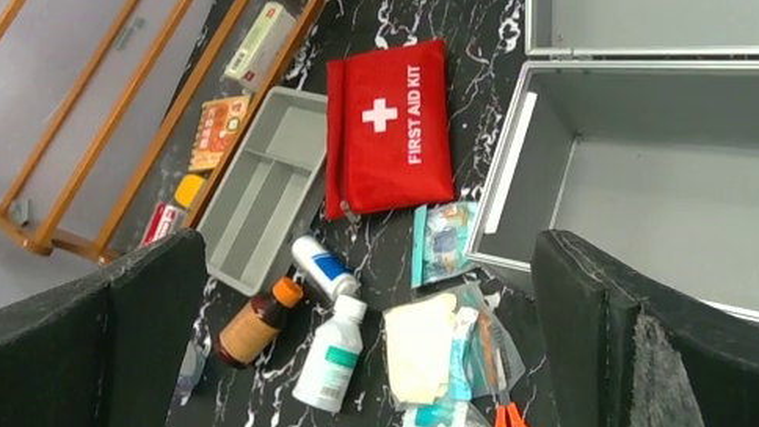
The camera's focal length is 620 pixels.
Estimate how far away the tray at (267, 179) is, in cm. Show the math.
Real size: about 23.6 cm
Edge pixels: (224, 281), (318, 94)
Size in pixels = sqrt((318 - 224)^2 + (281 - 94)^2) = 209 px
Depth = focal length * real size / size in pixels = 620 * 23.6 / 209 = 70.0 cm
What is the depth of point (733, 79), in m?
0.399
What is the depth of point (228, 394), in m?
0.647
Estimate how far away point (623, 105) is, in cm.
47.4
